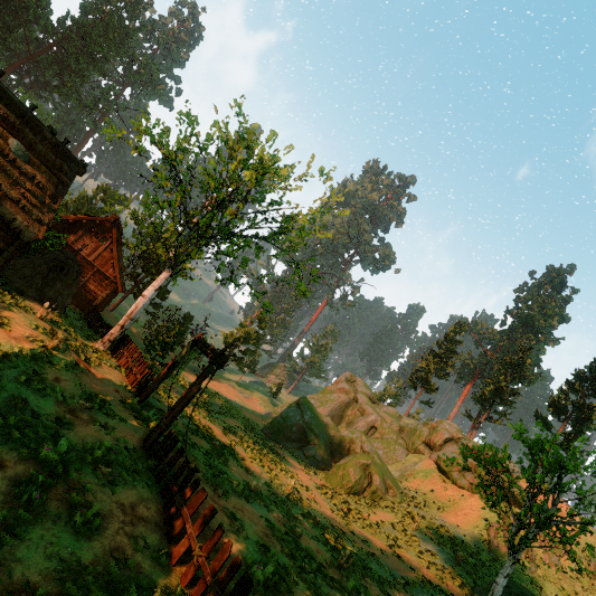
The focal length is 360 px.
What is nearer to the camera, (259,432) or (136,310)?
(136,310)

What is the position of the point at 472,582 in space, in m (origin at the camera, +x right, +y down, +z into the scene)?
(10.19, 16.70, 20.71)

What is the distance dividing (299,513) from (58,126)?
258ft

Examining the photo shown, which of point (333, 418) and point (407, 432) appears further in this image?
point (333, 418)

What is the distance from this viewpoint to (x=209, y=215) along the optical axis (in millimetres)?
19233

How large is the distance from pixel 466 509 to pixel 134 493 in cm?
3121

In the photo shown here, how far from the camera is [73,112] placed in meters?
75.1

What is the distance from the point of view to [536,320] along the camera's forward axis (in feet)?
208

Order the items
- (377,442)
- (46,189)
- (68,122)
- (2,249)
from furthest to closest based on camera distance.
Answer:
1. (68,122)
2. (377,442)
3. (46,189)
4. (2,249)

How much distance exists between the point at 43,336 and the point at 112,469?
7.32m

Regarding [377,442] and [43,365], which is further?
[377,442]

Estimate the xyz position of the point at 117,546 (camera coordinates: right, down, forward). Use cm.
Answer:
(-362, 499, 684)

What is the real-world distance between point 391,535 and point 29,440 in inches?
853

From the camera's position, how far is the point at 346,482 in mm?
27707

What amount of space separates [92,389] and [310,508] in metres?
13.2

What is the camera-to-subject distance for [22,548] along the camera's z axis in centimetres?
580

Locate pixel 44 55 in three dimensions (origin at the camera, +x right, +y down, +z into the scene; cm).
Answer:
(-4595, -4362, 6472)

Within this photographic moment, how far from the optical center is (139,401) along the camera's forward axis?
13864 millimetres

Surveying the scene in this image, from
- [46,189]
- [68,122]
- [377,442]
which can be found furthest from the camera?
[68,122]

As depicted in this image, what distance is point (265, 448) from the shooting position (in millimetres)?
26119

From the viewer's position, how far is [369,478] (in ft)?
95.4

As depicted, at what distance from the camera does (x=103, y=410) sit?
11.1 m

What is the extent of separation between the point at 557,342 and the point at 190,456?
67740 mm
